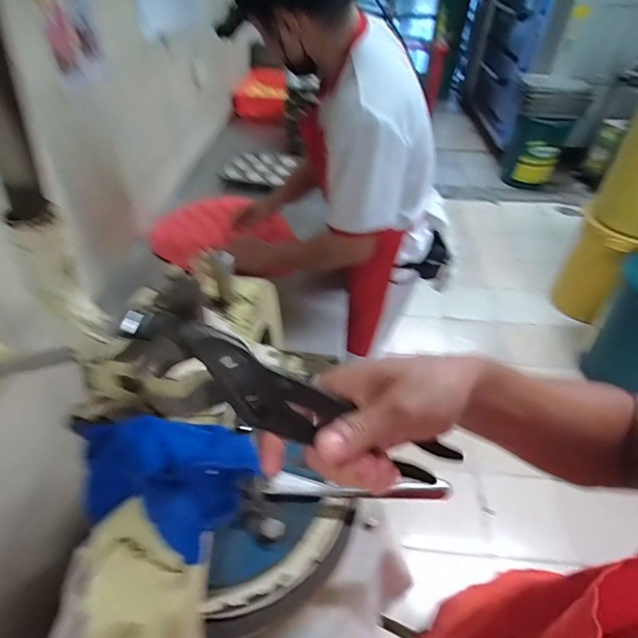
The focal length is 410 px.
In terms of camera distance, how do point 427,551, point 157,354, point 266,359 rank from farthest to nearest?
point 427,551 → point 266,359 → point 157,354

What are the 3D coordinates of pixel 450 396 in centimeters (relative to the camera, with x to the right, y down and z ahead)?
(8.0, 4.7, 24.7)

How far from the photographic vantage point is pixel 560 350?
1.964 m

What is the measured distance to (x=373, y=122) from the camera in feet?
2.402

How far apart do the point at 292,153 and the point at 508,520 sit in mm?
1596

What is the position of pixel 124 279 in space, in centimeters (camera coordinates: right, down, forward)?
(-48.4, -9.8, 102.0)

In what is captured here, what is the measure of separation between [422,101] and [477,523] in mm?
1392

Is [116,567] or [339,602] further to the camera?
[339,602]

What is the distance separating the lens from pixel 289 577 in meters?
0.517

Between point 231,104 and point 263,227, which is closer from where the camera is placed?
point 263,227

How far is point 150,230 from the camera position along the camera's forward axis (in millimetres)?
1177

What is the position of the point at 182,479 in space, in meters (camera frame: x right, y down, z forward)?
(-0.108, 0.127, 0.324)

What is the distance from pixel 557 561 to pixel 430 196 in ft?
4.273

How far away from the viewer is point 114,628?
0.323 metres

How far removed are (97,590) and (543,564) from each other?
1.559m

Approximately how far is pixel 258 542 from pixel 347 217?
78.1 cm

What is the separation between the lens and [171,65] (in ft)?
4.406

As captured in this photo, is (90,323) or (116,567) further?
(90,323)

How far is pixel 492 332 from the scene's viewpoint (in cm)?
203.4

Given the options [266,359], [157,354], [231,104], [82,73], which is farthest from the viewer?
[231,104]

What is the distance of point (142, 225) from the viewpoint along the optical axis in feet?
3.806

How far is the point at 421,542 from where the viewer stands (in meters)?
1.373

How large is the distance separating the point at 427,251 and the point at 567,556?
115.8cm
